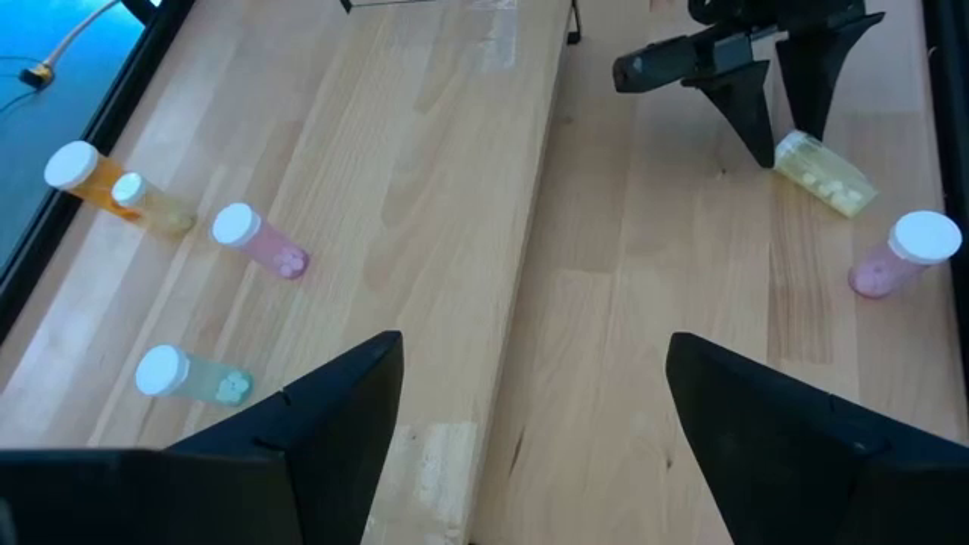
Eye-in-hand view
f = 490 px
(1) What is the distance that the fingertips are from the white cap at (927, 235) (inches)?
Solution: 9.6 inches
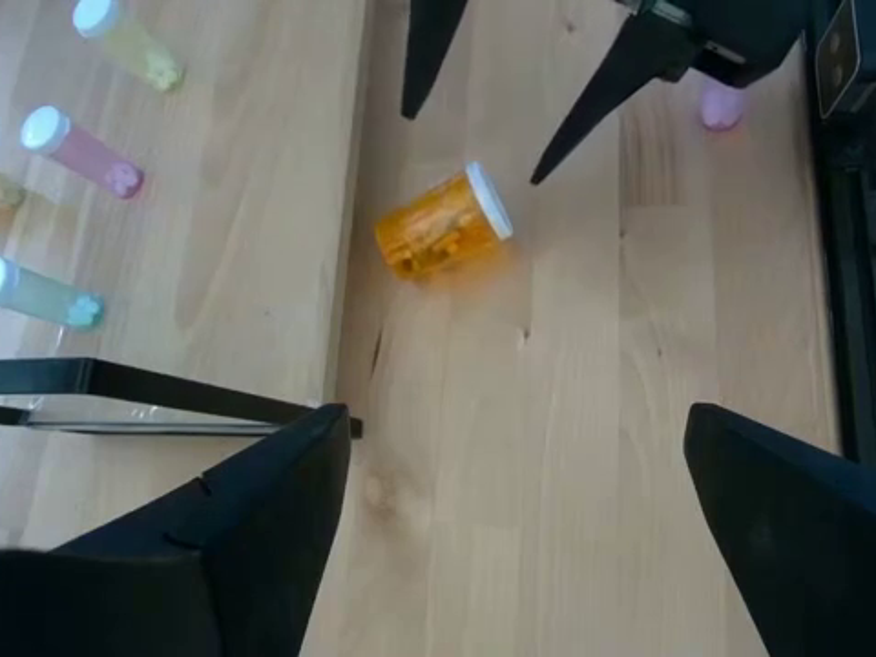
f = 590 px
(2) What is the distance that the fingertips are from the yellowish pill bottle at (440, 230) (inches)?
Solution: 8.7 inches
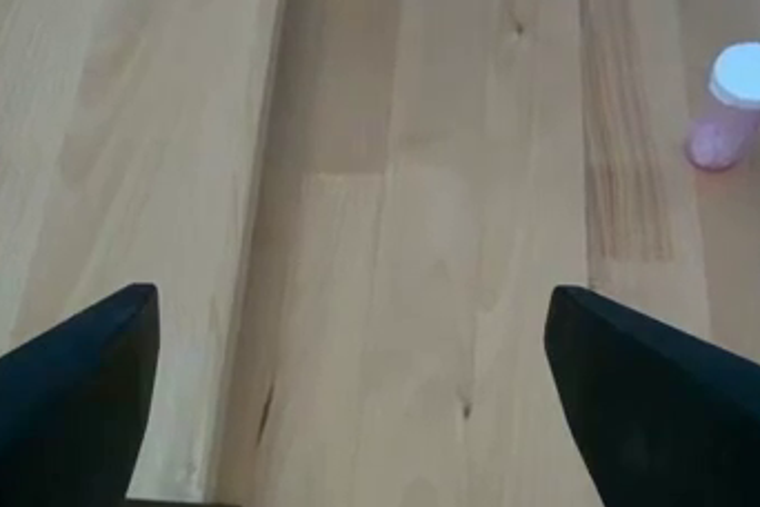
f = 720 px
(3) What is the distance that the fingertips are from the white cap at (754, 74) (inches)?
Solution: 9.6 inches
